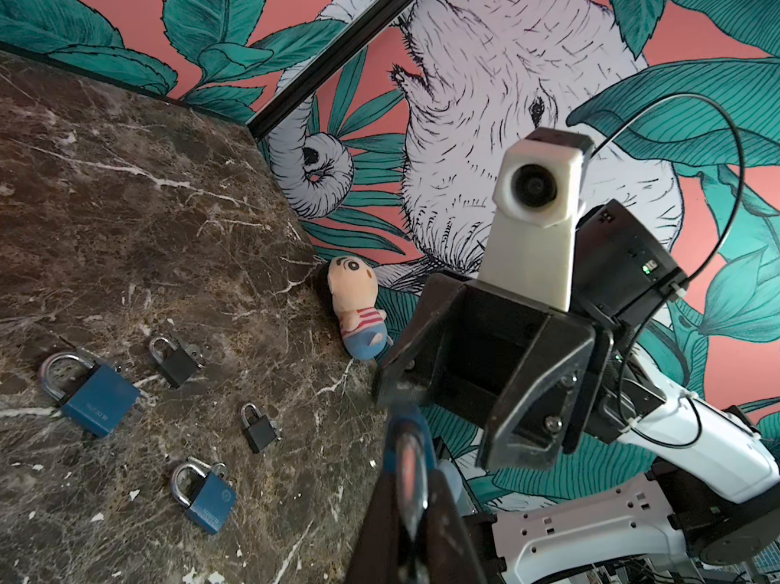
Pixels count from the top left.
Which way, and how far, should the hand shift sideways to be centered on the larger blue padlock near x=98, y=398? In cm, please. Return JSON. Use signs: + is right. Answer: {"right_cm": -25.0}
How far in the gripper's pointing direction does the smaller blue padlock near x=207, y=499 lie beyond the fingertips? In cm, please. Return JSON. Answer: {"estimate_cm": 17.4}
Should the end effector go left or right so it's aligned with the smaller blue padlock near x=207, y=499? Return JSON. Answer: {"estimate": "left"}
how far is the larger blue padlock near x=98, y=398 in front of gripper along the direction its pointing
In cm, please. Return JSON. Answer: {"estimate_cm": 18.7}
